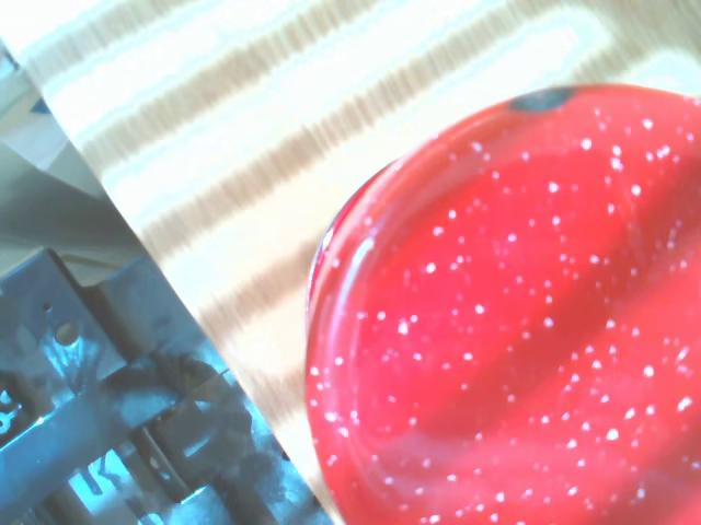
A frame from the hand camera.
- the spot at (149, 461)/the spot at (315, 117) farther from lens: the spot at (149, 461)
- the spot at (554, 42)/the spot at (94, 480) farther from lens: the spot at (94, 480)
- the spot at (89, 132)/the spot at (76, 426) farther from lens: the spot at (76, 426)
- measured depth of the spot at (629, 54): 18 centimetres
